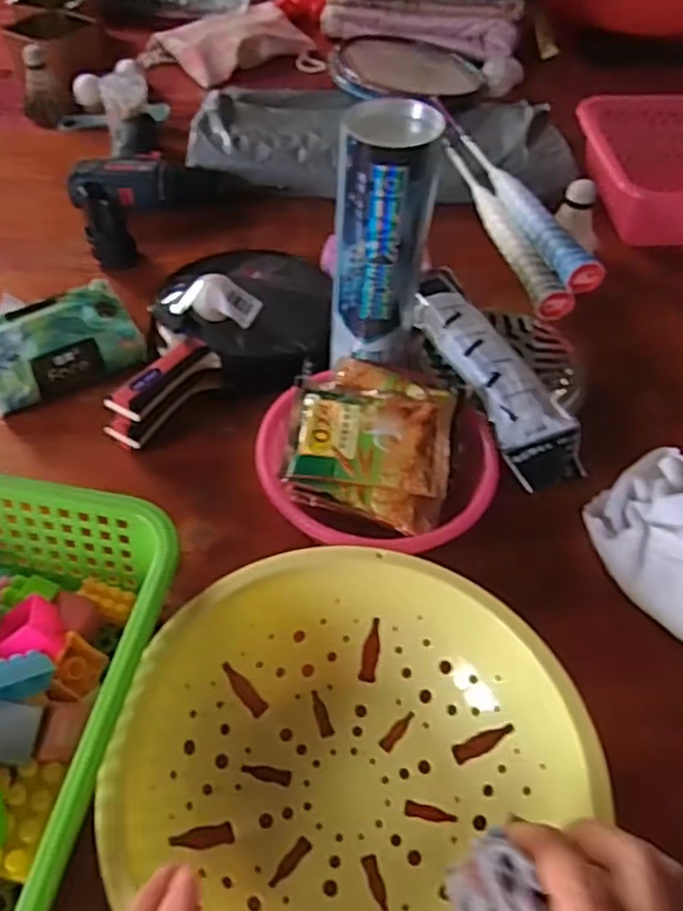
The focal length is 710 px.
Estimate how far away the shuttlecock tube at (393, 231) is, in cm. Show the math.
Edges: (393, 97), (379, 362)
Actual size ≈ 19.4 cm
Size in pixels = sqrt((393 - 379)^2 + (362 - 97)^2) = 265 px
Depth = focal length * actual size / size in pixels = 710 * 19.4 / 265 = 52.0 cm
